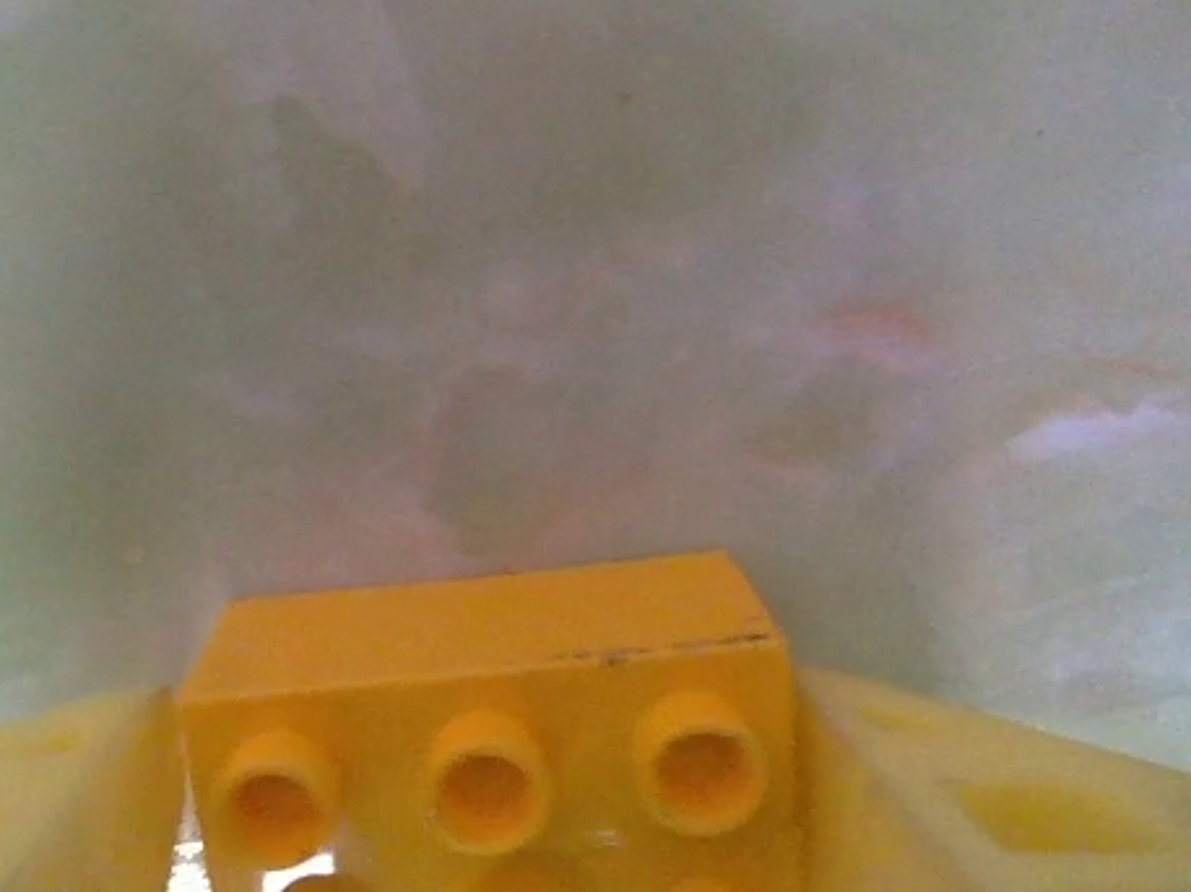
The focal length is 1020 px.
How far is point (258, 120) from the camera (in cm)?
9.0
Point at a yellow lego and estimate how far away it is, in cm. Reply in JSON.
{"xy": [542, 760], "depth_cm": 7.7}
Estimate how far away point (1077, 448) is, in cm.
9.3
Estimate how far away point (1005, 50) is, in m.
0.087
